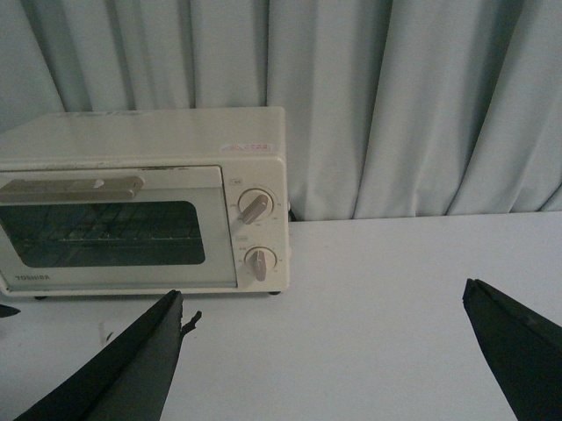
Operator: which one closer to camera, point 270,375 or point 46,42?
Robot: Point 270,375
Operator: How much distance separates the camera from point 237,43?
Robot: 0.467m
Operator: Which one is farther, camera-wise: point 19,99 or point 114,353?
Robot: Point 19,99
Operator: Please report the distance between the lens and point 242,336.
Robot: 0.413m
Operator: Give an estimate of the distance between point 471,22 and point 19,99.
Robot: 0.639m
Operator: Between point 237,43 and point 242,336, what's the distance?
Robot: 0.379m
Operator: Distance of point 471,22 from the lens?
Robot: 0.447m
Operator: Tell me how far it is between point 46,42 and point 114,353.
Robot: 0.570m
